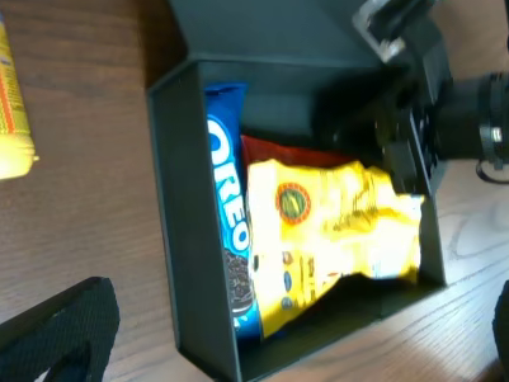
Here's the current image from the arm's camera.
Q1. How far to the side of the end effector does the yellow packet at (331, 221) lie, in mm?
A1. right: 21 mm

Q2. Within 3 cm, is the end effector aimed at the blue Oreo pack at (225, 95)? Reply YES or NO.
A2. NO

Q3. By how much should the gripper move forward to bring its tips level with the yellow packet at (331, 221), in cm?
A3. 17.3 cm

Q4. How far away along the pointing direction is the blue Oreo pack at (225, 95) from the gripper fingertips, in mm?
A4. 195 mm

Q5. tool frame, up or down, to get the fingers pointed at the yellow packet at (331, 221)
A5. down

